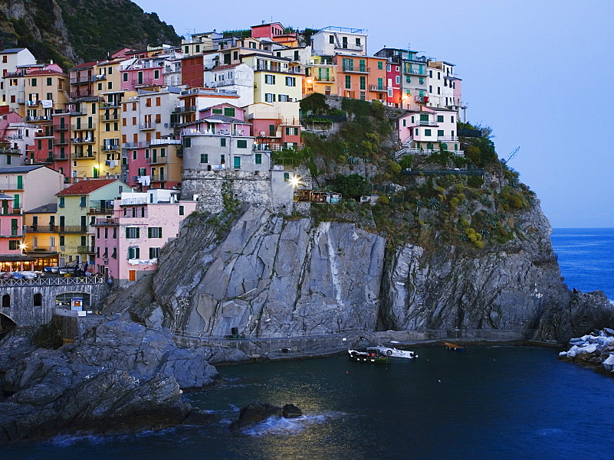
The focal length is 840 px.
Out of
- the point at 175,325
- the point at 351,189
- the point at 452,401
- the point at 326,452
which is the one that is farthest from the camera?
the point at 351,189

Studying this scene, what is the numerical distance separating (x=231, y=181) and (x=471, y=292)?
23696 millimetres

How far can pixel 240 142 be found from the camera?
77119 mm

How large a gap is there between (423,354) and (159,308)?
867 inches

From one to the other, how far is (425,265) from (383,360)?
12.9 m

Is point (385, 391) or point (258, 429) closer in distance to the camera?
point (258, 429)

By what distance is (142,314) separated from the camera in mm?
68181

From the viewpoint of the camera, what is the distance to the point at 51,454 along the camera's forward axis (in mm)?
45475

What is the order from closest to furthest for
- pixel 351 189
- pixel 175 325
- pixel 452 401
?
pixel 452 401 < pixel 175 325 < pixel 351 189

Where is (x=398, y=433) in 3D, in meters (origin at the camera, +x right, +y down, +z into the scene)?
(5.39, 11.95, 49.53)

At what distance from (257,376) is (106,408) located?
1395cm

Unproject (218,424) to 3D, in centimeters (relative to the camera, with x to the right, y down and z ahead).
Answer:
(-526, 1161, 5017)

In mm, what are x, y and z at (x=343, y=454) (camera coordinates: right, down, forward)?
(2000, 12212, 45891)

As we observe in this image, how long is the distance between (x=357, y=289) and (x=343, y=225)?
20.1 ft

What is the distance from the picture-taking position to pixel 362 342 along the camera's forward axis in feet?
233

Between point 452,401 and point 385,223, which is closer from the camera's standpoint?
point 452,401

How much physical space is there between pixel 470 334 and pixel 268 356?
19.2 meters

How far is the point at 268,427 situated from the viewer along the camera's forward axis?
163 ft

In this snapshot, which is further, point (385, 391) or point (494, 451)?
point (385, 391)

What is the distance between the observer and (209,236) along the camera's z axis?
72891 millimetres

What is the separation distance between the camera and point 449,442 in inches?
1903

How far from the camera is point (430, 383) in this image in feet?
199

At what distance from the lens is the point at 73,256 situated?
3072 inches
